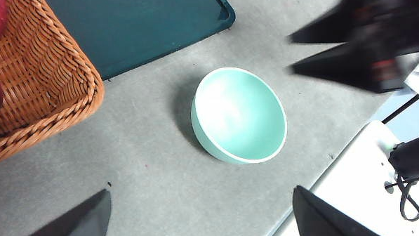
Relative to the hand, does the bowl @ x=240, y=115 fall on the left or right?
Right
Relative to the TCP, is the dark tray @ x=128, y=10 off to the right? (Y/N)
N
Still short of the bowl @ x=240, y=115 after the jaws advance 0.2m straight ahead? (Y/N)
Y
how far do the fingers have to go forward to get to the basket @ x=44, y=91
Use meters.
0.210m
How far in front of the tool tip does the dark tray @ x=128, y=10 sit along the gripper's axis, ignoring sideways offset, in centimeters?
34.3cm
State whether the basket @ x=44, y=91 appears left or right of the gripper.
Left
